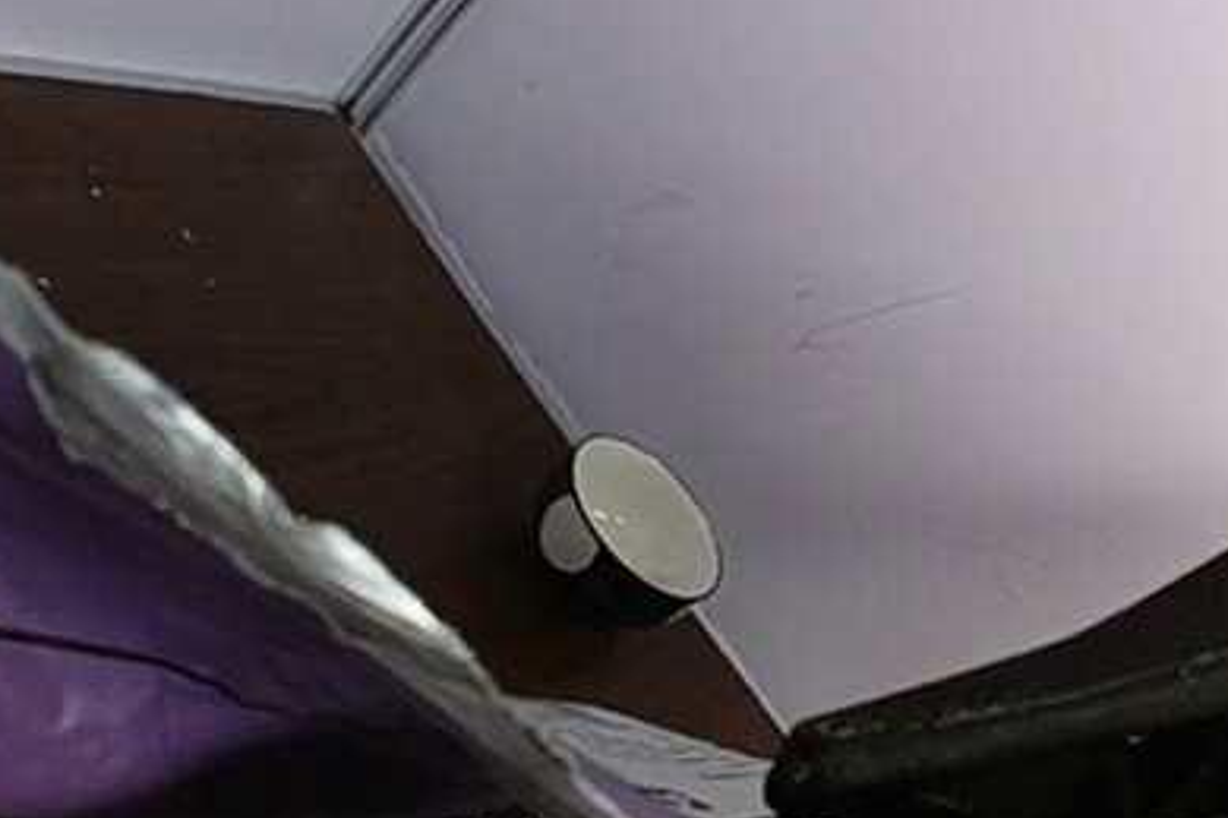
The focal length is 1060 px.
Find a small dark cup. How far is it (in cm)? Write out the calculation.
Position in the image: (629, 541)
Edge pixels: (577, 448), (670, 620)
Apparent span = √((670 - 577)² + (620 - 448)²) = 196 px
Actual span ≈ 10.8 cm
Depth = focal length · actual span / apparent span = 1060 · 10.8 / 196 = 58.4 cm
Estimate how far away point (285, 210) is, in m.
0.647
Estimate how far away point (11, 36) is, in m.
0.540
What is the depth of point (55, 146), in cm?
51.8
